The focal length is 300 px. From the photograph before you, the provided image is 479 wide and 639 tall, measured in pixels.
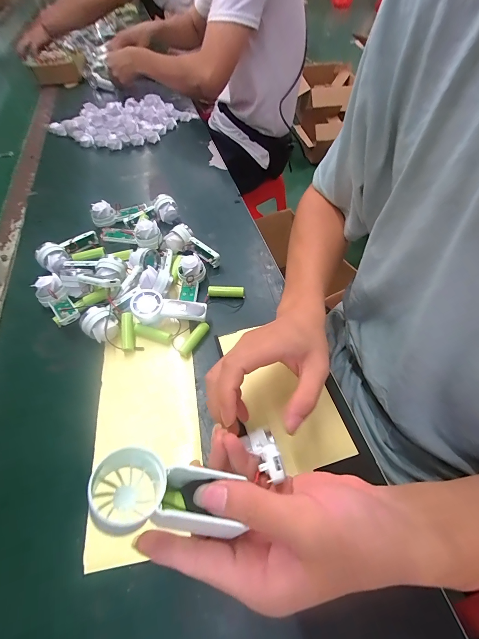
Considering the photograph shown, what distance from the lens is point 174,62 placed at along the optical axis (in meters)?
0.69

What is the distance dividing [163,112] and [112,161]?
0.699 ft

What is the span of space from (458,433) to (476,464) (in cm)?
4.4

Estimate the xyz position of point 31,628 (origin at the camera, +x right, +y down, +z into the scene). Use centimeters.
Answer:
(-16.4, 24.4, 23.3)

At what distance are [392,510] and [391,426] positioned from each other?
22.9 cm

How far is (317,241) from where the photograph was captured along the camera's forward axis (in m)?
0.35

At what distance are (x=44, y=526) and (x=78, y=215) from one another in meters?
0.48

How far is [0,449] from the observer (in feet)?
0.99

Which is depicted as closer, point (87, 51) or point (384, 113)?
point (384, 113)

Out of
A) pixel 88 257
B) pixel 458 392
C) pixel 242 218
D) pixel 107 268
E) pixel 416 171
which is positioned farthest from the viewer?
pixel 242 218

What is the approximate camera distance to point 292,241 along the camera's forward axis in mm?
393

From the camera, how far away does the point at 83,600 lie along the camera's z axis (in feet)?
0.80

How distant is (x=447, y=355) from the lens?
266mm

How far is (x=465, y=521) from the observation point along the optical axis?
0.20 metres

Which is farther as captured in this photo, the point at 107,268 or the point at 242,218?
the point at 242,218

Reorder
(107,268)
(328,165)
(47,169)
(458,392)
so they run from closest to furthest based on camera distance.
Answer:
1. (458,392)
2. (328,165)
3. (107,268)
4. (47,169)

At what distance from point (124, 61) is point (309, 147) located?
53.75 inches

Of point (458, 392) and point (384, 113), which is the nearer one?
point (384, 113)

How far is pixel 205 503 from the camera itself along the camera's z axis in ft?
0.57

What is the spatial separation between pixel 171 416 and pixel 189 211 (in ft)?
1.20

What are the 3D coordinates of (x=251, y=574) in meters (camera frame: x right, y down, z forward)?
(0.007, 0.141, 0.163)

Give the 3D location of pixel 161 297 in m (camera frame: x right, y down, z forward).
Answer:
(-0.100, -0.028, 0.382)

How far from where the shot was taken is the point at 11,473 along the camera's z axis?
0.958ft
